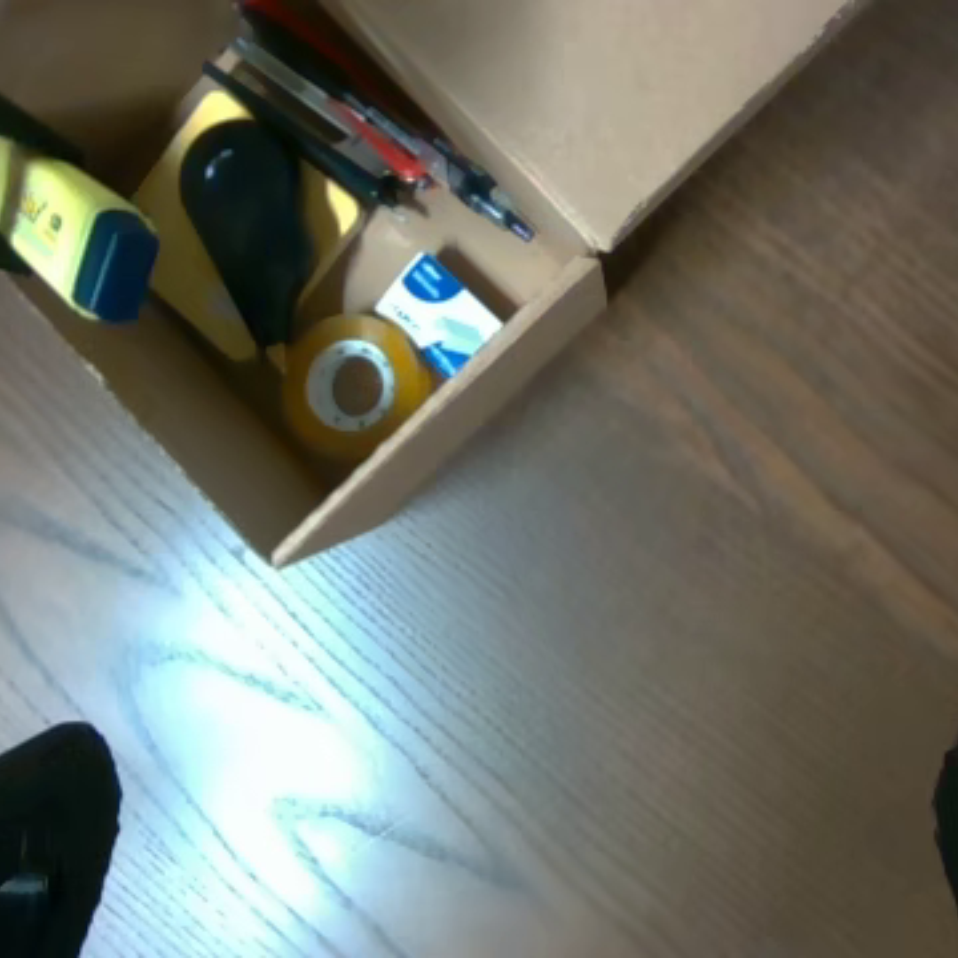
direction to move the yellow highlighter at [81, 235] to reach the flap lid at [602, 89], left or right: right
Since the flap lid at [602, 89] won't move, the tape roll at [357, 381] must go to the right in the image to meet it.
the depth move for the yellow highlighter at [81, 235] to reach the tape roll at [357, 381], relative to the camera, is farther
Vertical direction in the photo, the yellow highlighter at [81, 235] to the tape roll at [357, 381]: down.
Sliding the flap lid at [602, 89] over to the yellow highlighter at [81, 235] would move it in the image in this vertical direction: down.
